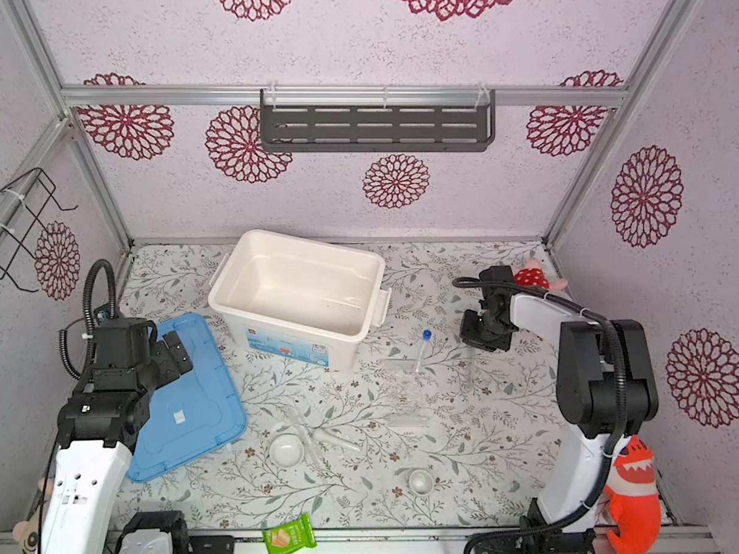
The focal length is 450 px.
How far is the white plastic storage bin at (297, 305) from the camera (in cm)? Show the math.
Real span: about 28.0 cm
Opposite edges: (287, 368), (307, 242)
Apparent span = sqrt((307 - 287)^2 + (368 - 242)^2) = 128 px
Distance = focal length * real span / apparent span = 450 * 28.0 / 128 = 98.4 cm
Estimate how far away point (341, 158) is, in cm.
109.7
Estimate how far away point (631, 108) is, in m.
0.96
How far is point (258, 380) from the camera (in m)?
0.98
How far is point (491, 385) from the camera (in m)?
0.97
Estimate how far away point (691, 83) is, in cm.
81.7
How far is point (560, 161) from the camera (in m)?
1.10
